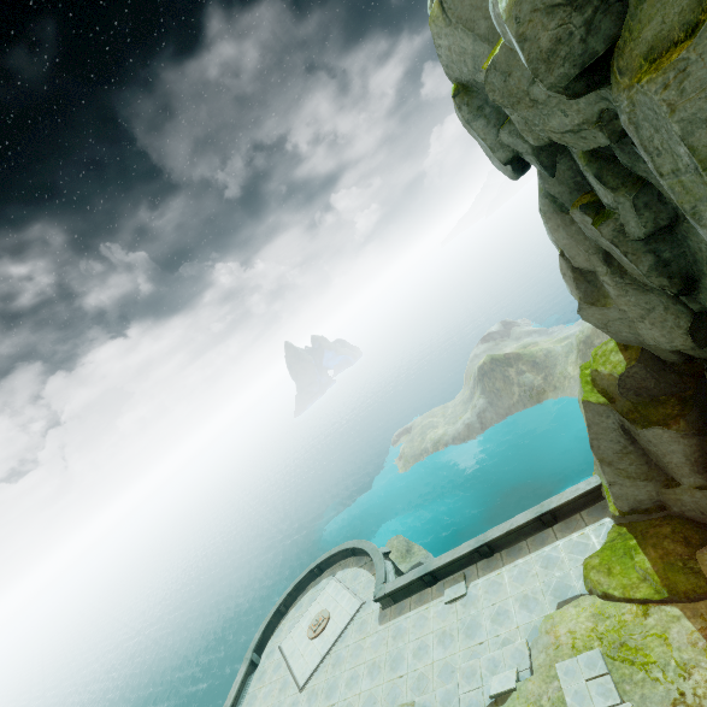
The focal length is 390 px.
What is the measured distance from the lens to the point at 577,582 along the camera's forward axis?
53.4ft

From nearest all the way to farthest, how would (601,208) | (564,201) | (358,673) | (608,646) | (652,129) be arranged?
(652,129), (601,208), (564,201), (608,646), (358,673)

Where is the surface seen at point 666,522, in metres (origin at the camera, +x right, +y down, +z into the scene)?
(11.91, 6.41, 14.87)

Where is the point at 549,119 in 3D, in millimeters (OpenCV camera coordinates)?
(3884, -4614, 7616)

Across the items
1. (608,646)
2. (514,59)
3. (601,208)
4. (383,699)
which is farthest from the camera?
(383,699)

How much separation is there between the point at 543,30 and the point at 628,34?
0.95m

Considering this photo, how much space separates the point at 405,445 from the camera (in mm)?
66296

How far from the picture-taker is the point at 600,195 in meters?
9.66

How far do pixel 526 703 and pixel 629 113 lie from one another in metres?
17.5

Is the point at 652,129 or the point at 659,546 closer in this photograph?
the point at 652,129

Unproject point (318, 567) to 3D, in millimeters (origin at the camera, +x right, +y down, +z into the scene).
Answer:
(-2803, 17362, 31357)

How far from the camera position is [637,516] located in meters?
15.8

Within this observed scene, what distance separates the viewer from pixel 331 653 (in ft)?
75.5

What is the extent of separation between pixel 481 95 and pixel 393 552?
3938 centimetres

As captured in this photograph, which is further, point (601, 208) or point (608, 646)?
point (608, 646)

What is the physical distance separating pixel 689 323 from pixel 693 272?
2.41m

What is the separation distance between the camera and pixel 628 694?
11783mm

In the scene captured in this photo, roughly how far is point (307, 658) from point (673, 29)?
30525mm

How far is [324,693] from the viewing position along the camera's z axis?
20.9m

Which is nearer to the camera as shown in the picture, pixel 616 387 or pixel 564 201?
pixel 564 201

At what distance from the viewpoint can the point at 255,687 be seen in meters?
25.4

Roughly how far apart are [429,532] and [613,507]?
3563 centimetres

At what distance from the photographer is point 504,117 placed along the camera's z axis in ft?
37.4
